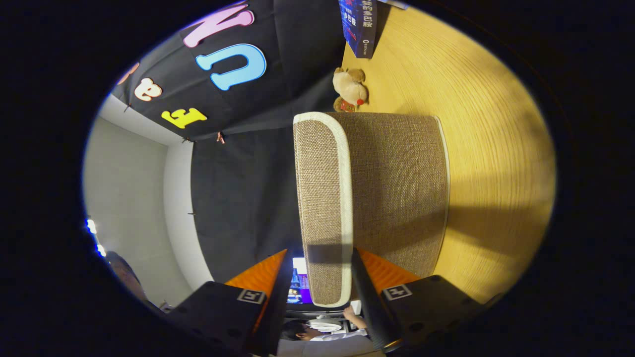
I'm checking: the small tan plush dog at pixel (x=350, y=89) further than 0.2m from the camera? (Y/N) Y
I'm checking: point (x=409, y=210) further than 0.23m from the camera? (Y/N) N
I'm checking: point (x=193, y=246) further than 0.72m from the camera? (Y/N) Y
